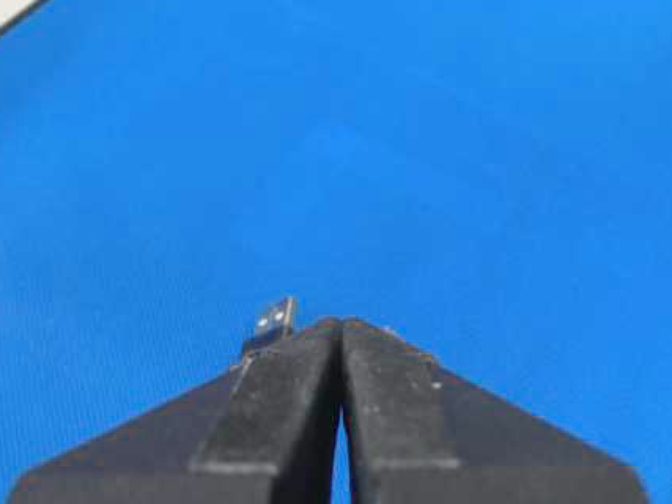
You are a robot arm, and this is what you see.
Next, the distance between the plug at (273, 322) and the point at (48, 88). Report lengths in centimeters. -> 12.3 cm
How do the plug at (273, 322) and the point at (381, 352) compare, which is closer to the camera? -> the point at (381, 352)
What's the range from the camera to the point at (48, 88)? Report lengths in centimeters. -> 34.4 cm
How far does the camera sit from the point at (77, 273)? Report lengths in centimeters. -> 29.0 cm
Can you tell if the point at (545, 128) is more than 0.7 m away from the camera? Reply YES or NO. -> NO
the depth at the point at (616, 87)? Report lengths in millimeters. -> 400 mm
